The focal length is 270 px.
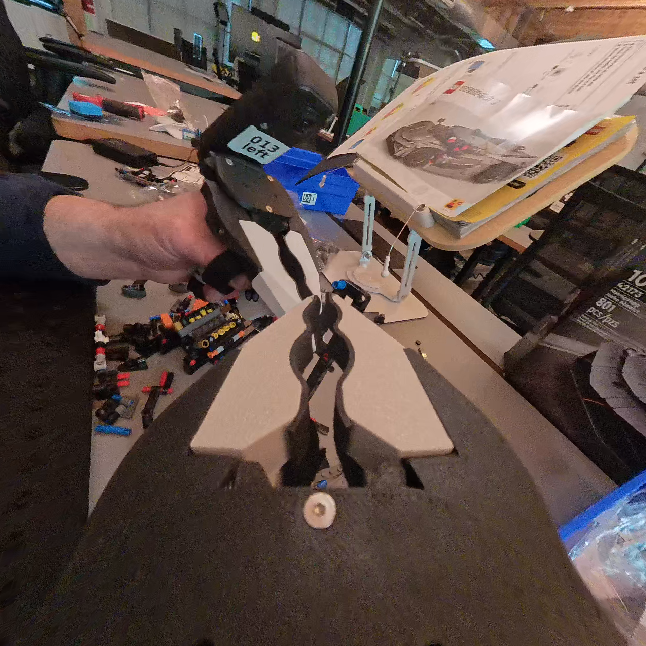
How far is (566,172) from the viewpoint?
0.289 m

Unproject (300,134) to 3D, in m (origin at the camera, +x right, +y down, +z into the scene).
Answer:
(-0.016, -0.134, 0.193)

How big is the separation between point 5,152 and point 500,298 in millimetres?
2045

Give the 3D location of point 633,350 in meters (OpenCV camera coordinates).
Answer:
(0.352, 0.032, 0.308)

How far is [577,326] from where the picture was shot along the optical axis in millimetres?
348

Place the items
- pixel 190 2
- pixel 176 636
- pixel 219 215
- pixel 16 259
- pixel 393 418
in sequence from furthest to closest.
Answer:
pixel 190 2, pixel 16 259, pixel 219 215, pixel 393 418, pixel 176 636

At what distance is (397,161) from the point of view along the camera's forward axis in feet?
1.301

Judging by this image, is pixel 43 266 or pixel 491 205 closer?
pixel 43 266

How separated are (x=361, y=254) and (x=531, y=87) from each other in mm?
340

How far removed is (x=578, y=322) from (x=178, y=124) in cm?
102.8

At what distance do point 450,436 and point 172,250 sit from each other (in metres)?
0.223

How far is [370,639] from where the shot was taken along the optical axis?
0.037 metres

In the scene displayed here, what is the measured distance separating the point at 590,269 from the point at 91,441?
137.2 cm

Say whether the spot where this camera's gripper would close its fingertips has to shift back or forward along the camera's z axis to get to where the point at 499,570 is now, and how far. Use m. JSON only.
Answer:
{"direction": "back", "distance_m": 0.110}

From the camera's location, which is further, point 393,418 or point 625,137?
point 625,137

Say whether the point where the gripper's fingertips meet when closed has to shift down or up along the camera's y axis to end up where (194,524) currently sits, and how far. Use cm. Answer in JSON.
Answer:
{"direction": "down", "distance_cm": 5.0}

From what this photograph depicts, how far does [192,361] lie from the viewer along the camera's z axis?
257 millimetres

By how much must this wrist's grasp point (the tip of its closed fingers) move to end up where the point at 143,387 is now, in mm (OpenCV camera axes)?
(-160, 73, 89)

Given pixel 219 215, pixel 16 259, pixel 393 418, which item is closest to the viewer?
pixel 393 418

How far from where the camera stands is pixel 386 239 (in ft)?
2.462

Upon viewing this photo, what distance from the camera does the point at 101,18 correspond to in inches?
174.95

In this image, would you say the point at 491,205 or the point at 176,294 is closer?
the point at 491,205

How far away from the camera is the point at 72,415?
0.656 feet

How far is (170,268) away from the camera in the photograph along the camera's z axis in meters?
0.236

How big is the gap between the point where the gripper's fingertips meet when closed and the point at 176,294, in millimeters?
276

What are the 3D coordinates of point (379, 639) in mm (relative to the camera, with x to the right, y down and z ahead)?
(8, 43, 37)

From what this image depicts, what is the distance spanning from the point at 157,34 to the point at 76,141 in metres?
6.672
